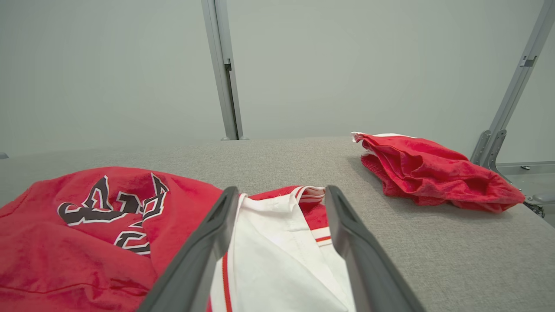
Of the garment located at (x=269, y=242) and the spot at pixel (x=168, y=180), the camera is farther from the spot at pixel (x=168, y=180).
Of the spot at pixel (x=475, y=283) and the spot at pixel (x=109, y=115), the one sitting further away is the spot at pixel (x=109, y=115).
The spot at pixel (x=485, y=139) is at a depth of 831 mm.
The distance between the lens and the spot at pixel (x=223, y=298) is 146 mm.
The spot at pixel (x=493, y=294) appears at a camera distance of 173 mm.
